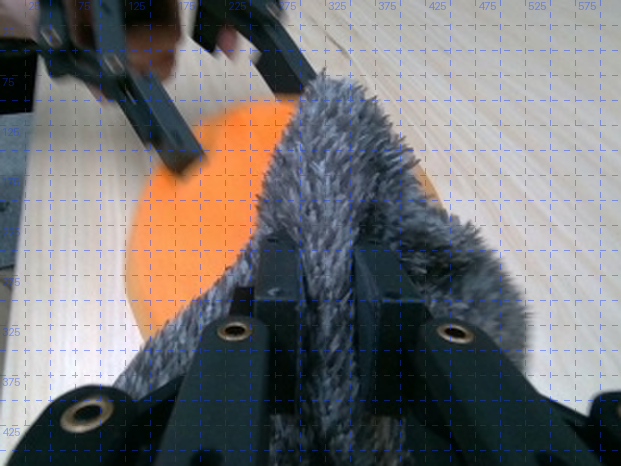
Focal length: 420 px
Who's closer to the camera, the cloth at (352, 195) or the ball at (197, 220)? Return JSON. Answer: {"value": "cloth"}
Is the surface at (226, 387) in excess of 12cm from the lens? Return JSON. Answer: {"value": false}
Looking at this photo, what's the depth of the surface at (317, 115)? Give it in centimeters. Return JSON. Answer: {"value_cm": 9.5}
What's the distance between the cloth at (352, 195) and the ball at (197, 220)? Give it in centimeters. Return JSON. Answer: {"value_cm": 5.4}
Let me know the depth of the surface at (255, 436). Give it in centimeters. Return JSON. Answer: {"value_cm": 4.7}
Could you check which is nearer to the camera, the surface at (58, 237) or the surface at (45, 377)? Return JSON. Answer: {"value": "surface at (45, 377)"}
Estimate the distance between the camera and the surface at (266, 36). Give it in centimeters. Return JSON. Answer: {"value_cm": 17.9}
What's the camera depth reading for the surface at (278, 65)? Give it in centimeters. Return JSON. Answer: {"value_cm": 18.2}
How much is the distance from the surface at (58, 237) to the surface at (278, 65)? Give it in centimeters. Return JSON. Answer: {"value_cm": 16.1}
